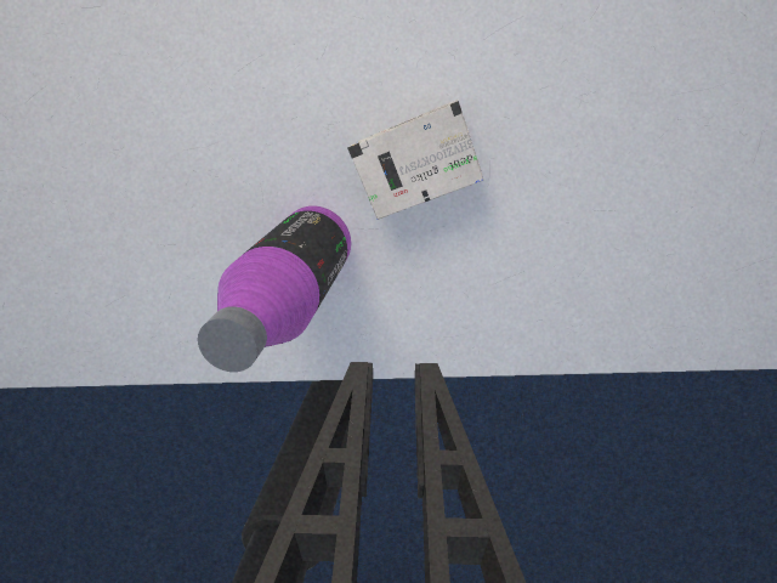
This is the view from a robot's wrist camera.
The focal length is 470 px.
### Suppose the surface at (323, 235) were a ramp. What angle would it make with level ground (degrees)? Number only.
90

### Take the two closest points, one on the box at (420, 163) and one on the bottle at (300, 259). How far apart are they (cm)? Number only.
3.3

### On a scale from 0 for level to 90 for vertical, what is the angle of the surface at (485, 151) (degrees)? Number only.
0

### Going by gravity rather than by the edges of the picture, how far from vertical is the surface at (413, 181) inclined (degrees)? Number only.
90

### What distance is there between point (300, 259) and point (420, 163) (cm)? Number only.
10.2

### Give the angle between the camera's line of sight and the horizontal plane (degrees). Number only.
64

